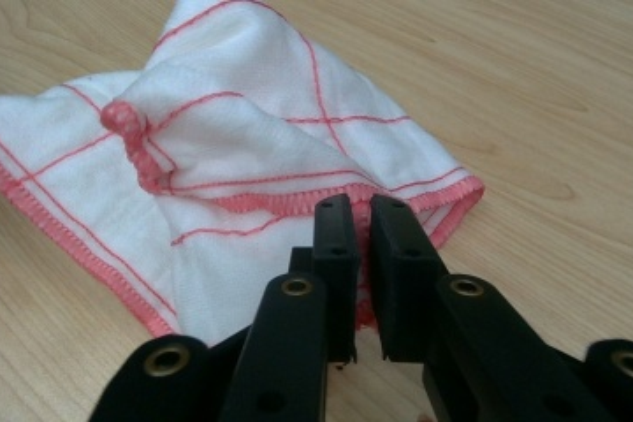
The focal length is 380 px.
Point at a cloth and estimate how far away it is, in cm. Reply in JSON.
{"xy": [169, 162], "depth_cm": 12.8}
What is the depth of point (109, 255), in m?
0.138
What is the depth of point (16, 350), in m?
0.143
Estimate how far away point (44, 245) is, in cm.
16.6
